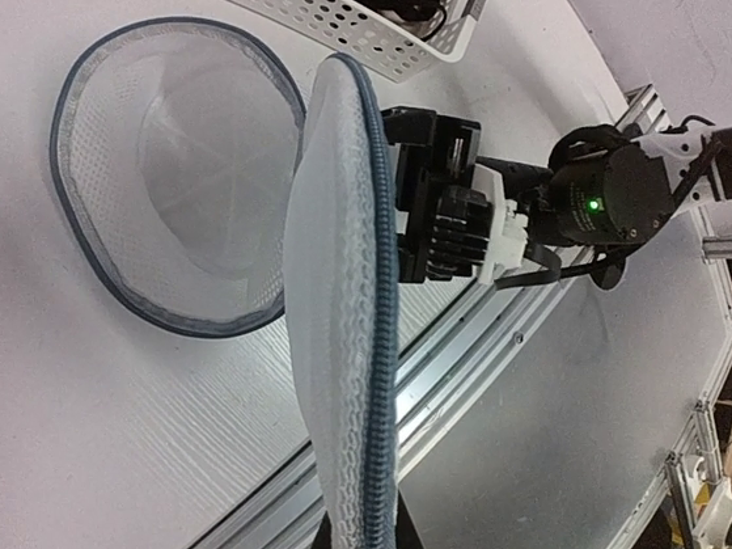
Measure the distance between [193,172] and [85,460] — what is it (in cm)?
25.3

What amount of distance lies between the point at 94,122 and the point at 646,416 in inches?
30.56

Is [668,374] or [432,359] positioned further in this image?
[668,374]

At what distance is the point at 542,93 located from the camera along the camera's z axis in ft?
1.61

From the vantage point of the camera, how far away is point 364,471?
0.06 m

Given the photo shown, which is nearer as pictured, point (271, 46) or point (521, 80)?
point (271, 46)

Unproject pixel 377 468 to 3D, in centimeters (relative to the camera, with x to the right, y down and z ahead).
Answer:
(0.2, 2.8, 6.0)

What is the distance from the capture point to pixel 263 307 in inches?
14.05

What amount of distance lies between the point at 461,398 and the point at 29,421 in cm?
39.2

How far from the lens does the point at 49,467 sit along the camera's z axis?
28.1 centimetres

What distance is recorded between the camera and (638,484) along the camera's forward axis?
57.0cm

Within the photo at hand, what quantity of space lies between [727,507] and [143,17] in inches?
48.49

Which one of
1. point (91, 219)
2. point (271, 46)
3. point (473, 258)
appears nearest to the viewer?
point (473, 258)

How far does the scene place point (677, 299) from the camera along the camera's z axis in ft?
1.97

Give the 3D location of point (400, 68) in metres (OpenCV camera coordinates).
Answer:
(0.031, -0.187, 0.379)

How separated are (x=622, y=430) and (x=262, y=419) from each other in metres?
0.50

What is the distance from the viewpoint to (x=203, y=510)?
0.33 meters

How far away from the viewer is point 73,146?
0.29 m

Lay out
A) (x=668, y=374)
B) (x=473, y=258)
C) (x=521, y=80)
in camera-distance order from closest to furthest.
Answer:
1. (x=473, y=258)
2. (x=521, y=80)
3. (x=668, y=374)

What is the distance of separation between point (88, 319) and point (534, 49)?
56.6 centimetres

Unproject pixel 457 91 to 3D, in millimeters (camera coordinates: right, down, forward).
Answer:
(96, -193, 438)

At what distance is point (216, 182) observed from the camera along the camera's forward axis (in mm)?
342
